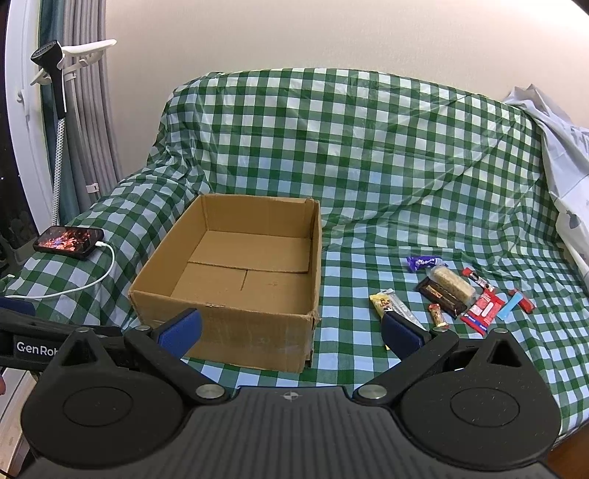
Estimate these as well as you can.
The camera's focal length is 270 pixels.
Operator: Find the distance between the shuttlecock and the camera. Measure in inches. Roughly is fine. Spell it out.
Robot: Not visible
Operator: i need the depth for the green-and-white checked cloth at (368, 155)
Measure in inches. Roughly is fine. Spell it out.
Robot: Twenty-seven inches
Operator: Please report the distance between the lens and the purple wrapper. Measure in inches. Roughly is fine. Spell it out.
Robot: Twenty-three inches
